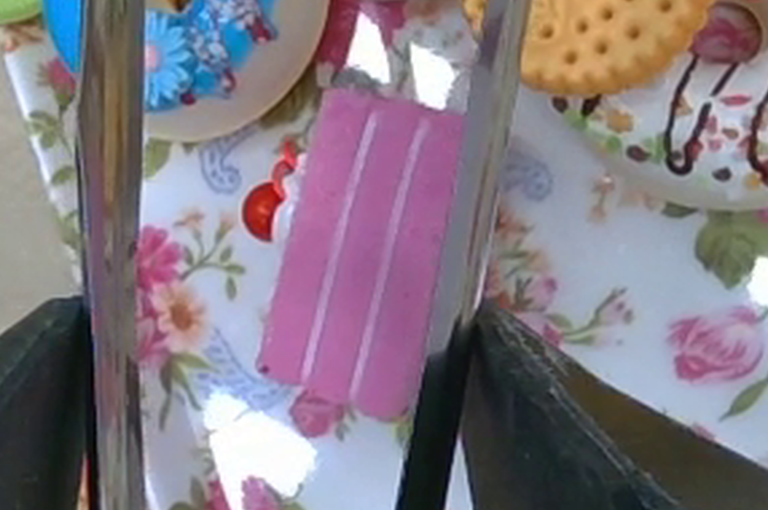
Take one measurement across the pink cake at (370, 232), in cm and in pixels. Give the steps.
Actual size ≈ 6.4 cm
Edge pixels: (331, 402), (401, 104)
Size in pixels = √((401 - 331)² + (402 - 104)²) = 306 px
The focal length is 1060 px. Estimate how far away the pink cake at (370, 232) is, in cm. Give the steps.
Distance = focal length · actual size / size in pixels = 1060 · 6.4 / 306 = 22.2 cm
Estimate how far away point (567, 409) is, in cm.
10.0
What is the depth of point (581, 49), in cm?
19.1
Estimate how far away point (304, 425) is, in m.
0.254
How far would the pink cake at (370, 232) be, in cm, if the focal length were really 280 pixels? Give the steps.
Distance = focal length · actual size / size in pixels = 280 · 6.4 / 306 = 5.9 cm
